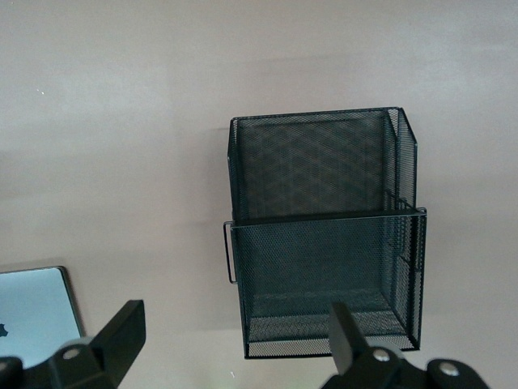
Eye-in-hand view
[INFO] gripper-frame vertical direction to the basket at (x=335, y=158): up
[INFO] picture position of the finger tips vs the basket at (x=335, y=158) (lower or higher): lower
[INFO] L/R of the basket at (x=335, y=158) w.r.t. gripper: right
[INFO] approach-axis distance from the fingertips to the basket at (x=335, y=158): 37.1 cm
